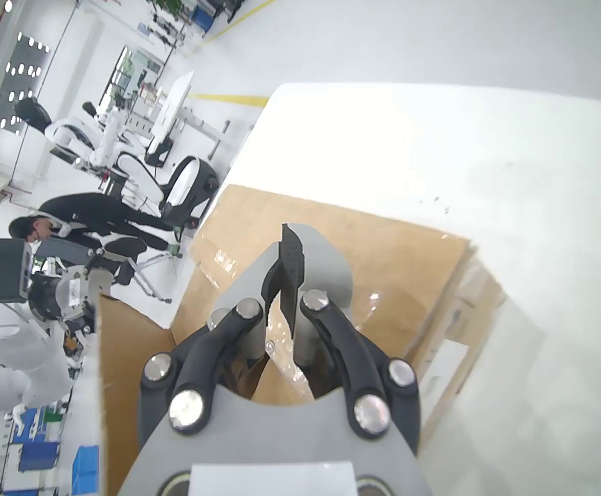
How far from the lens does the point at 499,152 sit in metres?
0.259

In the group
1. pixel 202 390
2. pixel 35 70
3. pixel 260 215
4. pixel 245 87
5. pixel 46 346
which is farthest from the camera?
pixel 35 70

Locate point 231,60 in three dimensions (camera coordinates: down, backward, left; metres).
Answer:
(-2.621, -3.236, 0.966)

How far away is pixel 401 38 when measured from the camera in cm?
123.6

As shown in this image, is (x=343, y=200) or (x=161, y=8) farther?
(x=161, y=8)

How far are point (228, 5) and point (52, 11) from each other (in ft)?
13.053

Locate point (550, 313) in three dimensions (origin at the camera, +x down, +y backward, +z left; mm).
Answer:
(55, -201, -210)

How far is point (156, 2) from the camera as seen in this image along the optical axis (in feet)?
14.083

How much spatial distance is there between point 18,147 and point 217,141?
16.815 feet

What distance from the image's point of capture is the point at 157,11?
14.925ft

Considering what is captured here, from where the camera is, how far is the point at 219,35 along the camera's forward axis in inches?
166.96

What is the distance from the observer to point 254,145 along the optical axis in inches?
27.17

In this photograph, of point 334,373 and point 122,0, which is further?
point 122,0

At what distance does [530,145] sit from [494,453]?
289mm

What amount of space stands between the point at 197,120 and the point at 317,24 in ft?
4.099

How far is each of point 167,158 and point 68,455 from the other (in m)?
4.745

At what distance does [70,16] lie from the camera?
426.2 cm

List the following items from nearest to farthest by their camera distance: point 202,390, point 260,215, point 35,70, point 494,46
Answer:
point 202,390 → point 260,215 → point 494,46 → point 35,70

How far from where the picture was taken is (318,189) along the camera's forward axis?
0.450m

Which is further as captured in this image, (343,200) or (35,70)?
(35,70)

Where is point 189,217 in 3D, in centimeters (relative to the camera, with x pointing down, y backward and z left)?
(-28.3, -227.1, 106.5)

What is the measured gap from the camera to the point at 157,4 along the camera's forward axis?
4.384 m

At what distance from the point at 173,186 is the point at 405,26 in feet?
6.831
